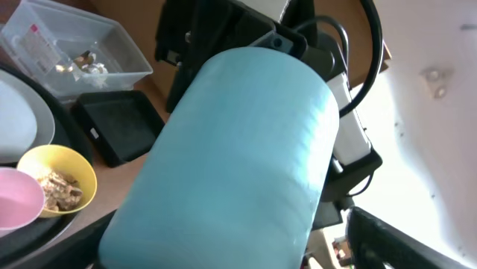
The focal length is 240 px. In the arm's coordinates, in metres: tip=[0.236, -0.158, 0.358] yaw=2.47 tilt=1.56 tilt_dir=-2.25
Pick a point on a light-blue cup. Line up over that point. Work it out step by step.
Light-blue cup: at (224, 164)
Spot straight below the gripper: below the picture
Offset right in the picture: about -0.028 m
Offset up in the picture: about -0.008 m, ignoring height (the point only appears above the landing spot because of the viewpoint)
Picture right, in the arm's axes = (cos(yaw), sin(yaw)) = (cos(2.47), sin(2.47)) = (-0.783, 0.622)
Picture up, in the arm's axes = (-sin(yaw), cos(yaw)) = (-0.622, -0.783)
Move = offset right * picture right + offset up * picture up = -0.028 * (-0.783, 0.622) + (-0.008) * (-0.622, -0.783) = (0.027, -0.011) m
New position = tip + move = (0.236, -0.158) + (0.027, -0.011) = (0.263, -0.169) m
Distance to move = sqrt(0.027^2 + (-0.011)^2) = 0.029 m
Lined up already (within 0.02 m)? 0.029 >= 0.02, so no
